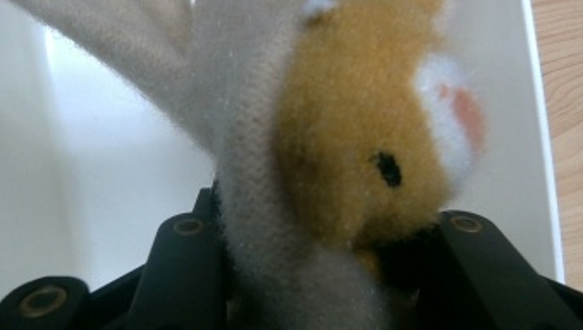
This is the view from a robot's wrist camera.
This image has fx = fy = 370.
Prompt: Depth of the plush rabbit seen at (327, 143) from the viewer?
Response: Around 6.5 centimetres

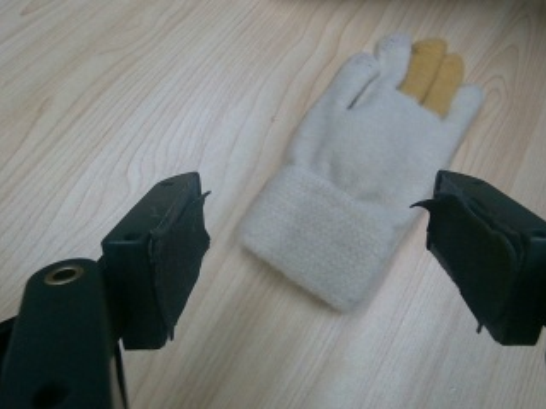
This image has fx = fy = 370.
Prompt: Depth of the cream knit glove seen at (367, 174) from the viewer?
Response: Around 19.6 centimetres

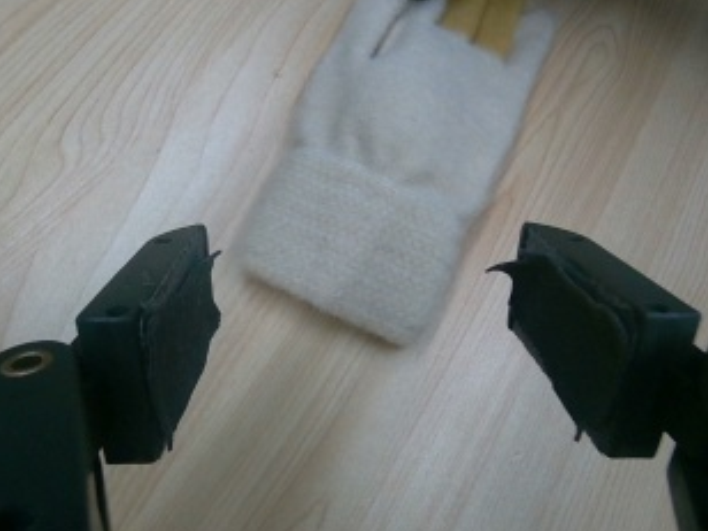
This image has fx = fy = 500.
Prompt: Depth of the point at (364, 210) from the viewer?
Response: Around 18.1 centimetres

